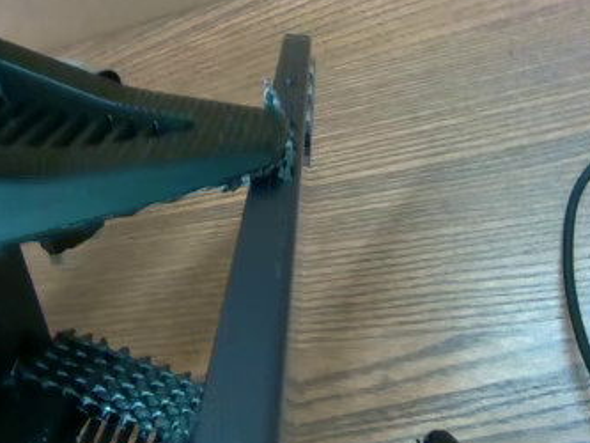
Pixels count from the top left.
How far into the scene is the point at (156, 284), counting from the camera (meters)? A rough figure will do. Around 0.35 m.
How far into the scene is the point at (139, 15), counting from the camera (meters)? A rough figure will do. Around 0.44 m.
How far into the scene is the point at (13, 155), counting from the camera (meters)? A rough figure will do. Around 0.08 m.
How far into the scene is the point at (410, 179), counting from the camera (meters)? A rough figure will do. Around 0.31 m.
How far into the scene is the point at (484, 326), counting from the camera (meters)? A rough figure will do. Around 0.27 m.
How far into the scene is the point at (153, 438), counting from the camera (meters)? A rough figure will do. Around 0.14 m.
